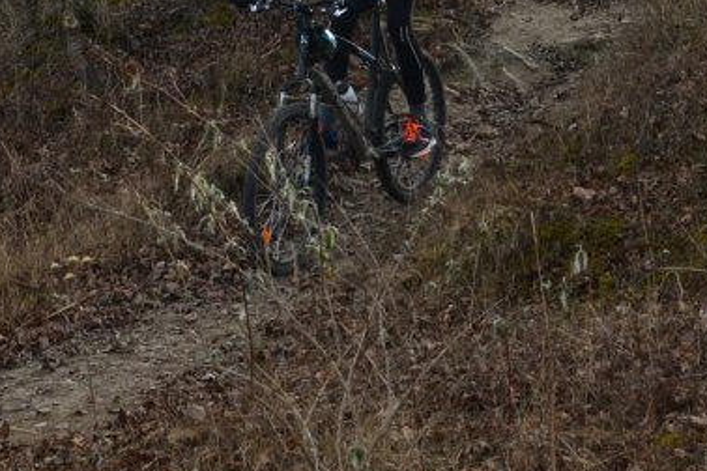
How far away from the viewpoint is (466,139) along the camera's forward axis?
10039mm

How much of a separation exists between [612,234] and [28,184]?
4.98m

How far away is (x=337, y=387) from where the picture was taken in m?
5.83

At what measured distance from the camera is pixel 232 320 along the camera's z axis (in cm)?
779

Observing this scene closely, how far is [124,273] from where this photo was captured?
8743 millimetres

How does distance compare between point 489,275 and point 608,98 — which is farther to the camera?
point 608,98

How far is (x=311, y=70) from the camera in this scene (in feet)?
25.8

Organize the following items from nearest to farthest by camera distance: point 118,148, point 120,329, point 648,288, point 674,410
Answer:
point 674,410 → point 648,288 → point 120,329 → point 118,148

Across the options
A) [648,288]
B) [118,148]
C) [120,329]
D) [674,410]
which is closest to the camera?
[674,410]

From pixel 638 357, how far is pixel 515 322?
34.1 inches

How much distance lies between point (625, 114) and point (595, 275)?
190cm

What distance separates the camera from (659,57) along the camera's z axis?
957 cm

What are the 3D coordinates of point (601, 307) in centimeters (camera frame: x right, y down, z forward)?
(110, 32, 653)

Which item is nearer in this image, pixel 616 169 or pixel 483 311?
pixel 483 311

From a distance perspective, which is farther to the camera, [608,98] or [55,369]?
[608,98]

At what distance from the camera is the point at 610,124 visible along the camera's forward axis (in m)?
8.61

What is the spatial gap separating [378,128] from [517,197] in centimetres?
110

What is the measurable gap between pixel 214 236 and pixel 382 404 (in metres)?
3.60

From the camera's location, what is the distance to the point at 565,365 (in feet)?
18.8

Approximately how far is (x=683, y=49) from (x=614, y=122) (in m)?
1.16

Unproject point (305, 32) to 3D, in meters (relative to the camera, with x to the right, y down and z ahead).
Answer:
(-0.26, -1.12, 7.89)

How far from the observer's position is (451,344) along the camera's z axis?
572cm

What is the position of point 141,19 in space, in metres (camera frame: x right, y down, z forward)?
(-1.88, -1.91, 12.55)
